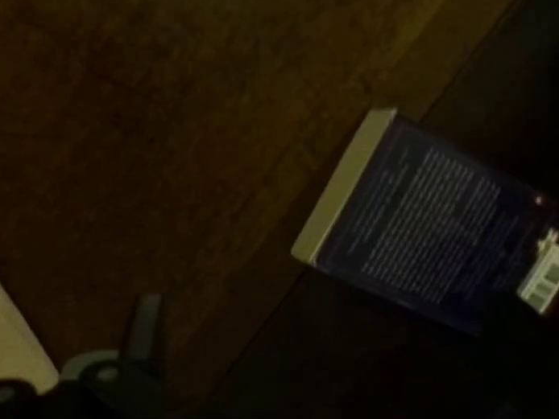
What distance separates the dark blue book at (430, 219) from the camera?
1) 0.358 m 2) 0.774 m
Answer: 1
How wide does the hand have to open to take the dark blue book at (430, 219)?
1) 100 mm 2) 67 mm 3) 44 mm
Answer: 1
